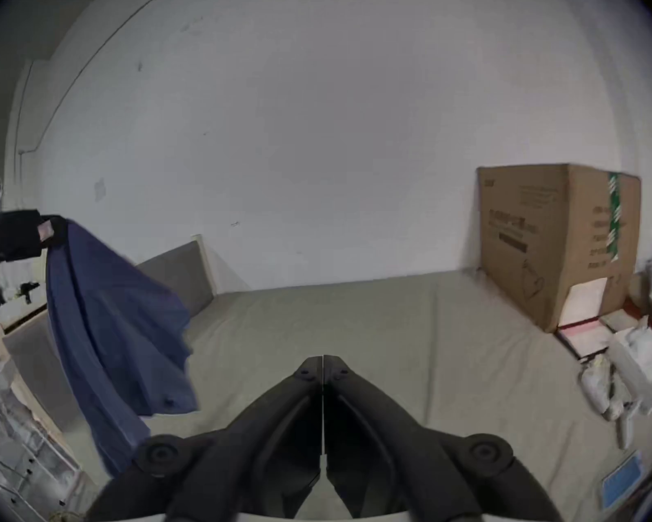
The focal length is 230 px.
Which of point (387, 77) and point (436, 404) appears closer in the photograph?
point (436, 404)

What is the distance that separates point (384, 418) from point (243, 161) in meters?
1.24

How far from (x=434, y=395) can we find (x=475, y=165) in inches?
39.56

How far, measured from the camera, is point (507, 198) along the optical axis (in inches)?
27.33

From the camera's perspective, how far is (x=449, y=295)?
0.84m

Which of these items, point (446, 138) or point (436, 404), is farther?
point (446, 138)

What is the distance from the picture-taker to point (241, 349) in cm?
73.5

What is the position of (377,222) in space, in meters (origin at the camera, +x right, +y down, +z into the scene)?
(0.242, -0.183, 1.070)

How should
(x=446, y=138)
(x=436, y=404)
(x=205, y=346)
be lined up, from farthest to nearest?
(x=446, y=138), (x=205, y=346), (x=436, y=404)

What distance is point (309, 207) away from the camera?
1100 mm

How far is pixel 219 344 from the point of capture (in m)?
0.78

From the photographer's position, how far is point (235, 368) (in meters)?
0.64

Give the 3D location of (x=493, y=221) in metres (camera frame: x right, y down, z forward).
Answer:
(0.737, -0.173, 0.838)

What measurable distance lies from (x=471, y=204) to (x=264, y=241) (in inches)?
42.22

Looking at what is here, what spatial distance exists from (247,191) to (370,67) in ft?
2.87

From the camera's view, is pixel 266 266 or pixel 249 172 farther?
pixel 266 266

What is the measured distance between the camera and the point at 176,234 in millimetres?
1271

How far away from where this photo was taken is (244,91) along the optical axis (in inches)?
37.17

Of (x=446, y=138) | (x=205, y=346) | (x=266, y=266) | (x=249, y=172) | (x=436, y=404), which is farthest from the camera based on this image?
(x=266, y=266)

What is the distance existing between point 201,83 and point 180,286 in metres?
1.16

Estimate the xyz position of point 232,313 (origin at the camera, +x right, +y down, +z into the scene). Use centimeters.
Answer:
(-44.7, 24.9, 103.1)

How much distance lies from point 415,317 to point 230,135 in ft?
3.96

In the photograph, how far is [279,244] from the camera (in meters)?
1.19
